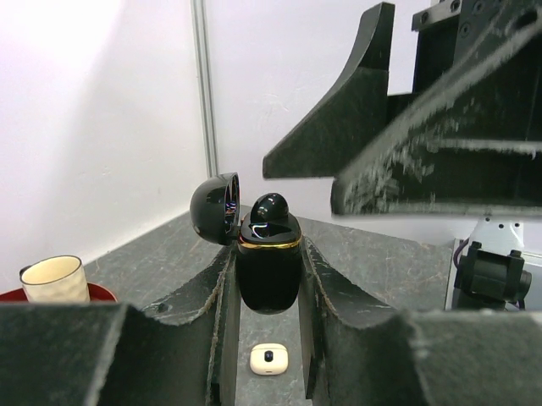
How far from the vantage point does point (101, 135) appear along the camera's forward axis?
2.453 ft

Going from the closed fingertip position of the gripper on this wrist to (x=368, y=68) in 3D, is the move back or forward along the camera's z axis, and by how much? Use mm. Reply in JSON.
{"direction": "forward", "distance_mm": 38}

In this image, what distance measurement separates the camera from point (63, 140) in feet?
2.220

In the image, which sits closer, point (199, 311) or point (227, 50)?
point (199, 311)

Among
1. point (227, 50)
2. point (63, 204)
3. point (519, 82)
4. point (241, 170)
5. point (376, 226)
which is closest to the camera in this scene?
point (519, 82)

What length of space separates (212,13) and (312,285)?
998 millimetres

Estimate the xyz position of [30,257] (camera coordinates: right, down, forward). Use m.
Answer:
(-0.492, 0.107, 0.659)

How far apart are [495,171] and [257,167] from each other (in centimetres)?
90.3

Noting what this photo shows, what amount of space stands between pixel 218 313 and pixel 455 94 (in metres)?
0.097

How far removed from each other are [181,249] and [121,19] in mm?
541

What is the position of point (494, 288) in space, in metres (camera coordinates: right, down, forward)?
(0.300, 0.115, 0.450)

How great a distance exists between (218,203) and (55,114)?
702mm

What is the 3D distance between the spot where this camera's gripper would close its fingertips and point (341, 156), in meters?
0.074

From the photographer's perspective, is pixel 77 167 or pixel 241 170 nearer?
pixel 77 167

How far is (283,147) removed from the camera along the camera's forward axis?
179 millimetres

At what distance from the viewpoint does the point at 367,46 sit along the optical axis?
0.607ft

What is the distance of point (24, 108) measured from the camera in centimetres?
60.9

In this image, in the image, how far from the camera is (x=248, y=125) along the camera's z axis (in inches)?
38.36

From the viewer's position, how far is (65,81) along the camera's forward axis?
0.661m

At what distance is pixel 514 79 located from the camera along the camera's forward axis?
0.109m

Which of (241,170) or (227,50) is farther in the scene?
(241,170)

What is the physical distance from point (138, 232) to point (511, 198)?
0.877 metres

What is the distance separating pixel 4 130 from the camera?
0.589m

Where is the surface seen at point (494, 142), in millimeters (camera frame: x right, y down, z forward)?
(76, -21, 113)

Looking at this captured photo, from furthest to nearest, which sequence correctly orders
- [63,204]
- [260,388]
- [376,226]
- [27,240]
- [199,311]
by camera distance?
1. [376,226]
2. [63,204]
3. [27,240]
4. [260,388]
5. [199,311]

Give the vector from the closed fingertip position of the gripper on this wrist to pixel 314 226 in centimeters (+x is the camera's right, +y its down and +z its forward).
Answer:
(10.5, 3.9, 73.5)

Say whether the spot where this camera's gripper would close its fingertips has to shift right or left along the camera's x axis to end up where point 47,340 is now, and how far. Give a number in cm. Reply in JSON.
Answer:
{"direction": "left", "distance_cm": 2.0}
